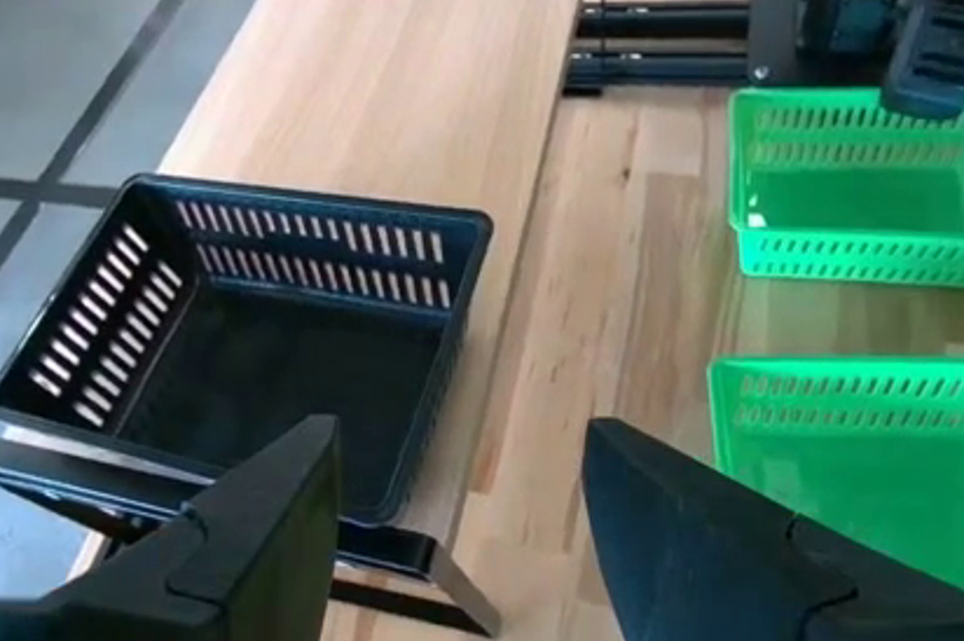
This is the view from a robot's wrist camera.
- With col = int(2 * x / width), which index would the green basket located at x=934, y=455 get, column 0 or column 1?
- Column 1
- For a person standing where the camera is and facing the same way, which hand, right or left, is farther from the green basket located at x=934, y=455?
- Left
